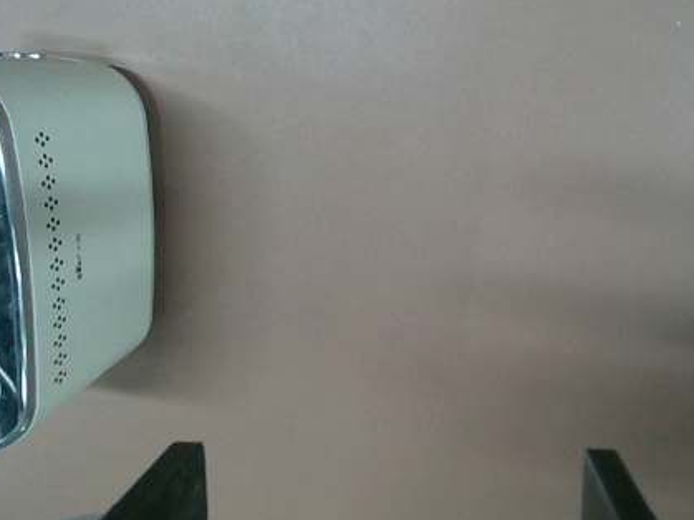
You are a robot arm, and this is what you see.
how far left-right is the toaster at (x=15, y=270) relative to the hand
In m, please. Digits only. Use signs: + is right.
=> -0.237
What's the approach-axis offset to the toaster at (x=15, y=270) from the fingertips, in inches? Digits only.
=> 8.4
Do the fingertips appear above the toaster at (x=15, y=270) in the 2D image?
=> no
